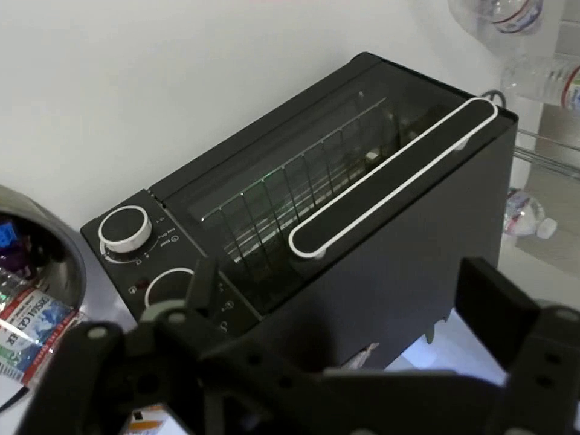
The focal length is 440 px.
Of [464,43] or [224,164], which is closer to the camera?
[224,164]

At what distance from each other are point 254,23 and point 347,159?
0.540 feet

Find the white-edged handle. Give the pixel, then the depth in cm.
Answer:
[391, 178], 35.2 cm

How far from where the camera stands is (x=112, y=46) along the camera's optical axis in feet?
1.16

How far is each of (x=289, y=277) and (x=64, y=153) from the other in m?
0.22

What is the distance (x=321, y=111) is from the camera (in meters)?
0.46

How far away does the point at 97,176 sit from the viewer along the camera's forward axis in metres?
0.40

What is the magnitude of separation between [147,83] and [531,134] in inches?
30.19

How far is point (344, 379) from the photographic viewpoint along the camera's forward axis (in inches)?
3.77

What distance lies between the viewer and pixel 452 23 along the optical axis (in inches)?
23.92

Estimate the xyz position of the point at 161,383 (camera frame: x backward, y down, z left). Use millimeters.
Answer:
(-114, 44, 34)

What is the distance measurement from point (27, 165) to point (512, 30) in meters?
0.61

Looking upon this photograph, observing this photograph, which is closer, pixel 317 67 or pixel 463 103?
pixel 463 103

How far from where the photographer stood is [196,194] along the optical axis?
1.314ft

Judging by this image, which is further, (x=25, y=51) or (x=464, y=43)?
(x=464, y=43)

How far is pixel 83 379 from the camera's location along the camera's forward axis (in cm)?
8.8

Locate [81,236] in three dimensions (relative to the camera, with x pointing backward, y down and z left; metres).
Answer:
(-0.413, 0.018, 0.201)

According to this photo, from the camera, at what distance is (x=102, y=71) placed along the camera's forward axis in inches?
14.11
